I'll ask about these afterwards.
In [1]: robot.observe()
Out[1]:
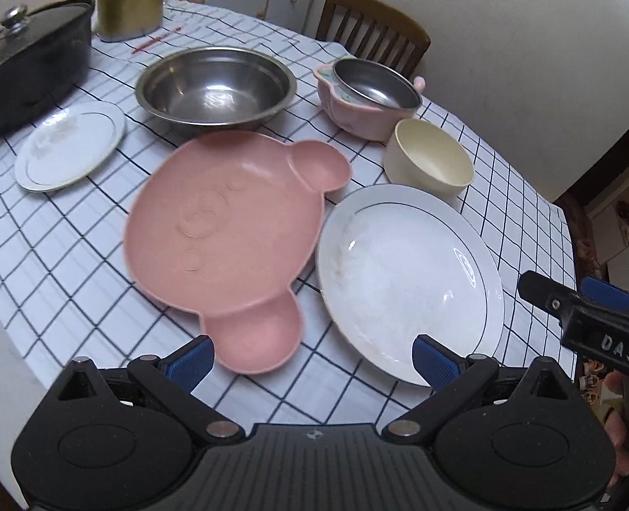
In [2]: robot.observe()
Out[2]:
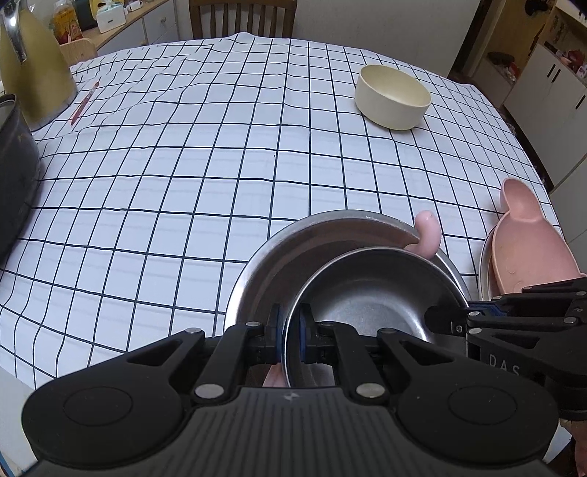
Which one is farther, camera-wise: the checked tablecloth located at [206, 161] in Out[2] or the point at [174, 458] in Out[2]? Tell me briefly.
The checked tablecloth located at [206, 161] in Out[2] is further.
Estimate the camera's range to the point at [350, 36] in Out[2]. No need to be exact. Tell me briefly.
36 inches from the camera.
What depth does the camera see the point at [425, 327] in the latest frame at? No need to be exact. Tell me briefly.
About 7 inches from the camera.
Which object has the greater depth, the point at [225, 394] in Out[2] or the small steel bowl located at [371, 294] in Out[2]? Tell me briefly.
The farther one is the small steel bowl located at [371, 294] in Out[2].
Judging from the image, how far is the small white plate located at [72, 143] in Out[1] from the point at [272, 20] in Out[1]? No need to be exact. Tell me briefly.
Approximately 36 inches.
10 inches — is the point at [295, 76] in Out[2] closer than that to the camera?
no
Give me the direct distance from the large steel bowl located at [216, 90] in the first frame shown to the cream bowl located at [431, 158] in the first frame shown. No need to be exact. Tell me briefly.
Around 12 inches, point to point.
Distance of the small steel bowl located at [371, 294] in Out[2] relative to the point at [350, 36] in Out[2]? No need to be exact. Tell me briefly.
roughly 48 inches
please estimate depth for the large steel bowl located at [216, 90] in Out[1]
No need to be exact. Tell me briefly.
14 inches, roughly.
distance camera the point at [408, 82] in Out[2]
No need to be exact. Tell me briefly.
About 14 inches from the camera.
